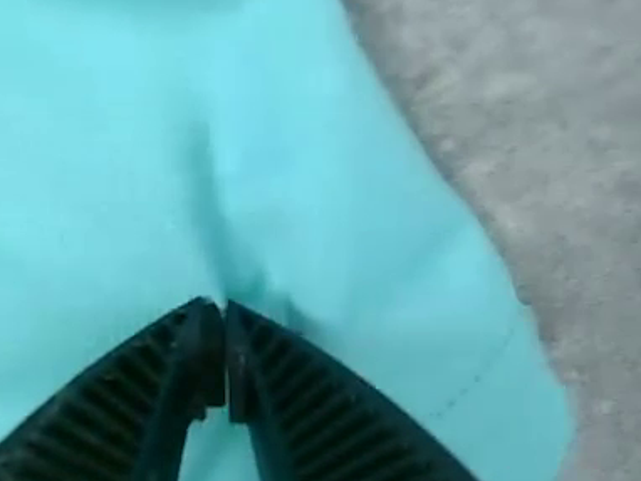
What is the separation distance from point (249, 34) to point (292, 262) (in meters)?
0.040

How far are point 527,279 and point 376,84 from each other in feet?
0.169

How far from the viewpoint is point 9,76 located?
0.399 ft

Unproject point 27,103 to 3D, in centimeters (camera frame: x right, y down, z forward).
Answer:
(-4.8, -2.3, 12.4)

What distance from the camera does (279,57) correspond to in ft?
0.401

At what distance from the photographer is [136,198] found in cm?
13.2

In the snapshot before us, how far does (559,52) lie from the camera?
0.438ft

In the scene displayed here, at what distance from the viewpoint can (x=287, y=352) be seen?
117 millimetres

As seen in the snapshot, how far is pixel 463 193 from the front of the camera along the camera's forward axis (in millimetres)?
142

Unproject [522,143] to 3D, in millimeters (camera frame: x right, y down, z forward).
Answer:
(37, -18, 140)

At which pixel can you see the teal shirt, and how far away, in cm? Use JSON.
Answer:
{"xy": [10, 76], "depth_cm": 12.2}

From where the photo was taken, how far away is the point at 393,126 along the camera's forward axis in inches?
5.10

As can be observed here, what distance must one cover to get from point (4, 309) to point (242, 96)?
0.058 metres

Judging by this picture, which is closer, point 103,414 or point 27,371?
point 103,414

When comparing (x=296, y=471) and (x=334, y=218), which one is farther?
(x=334, y=218)

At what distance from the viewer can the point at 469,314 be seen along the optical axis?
14.4 cm

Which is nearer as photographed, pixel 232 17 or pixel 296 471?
pixel 296 471
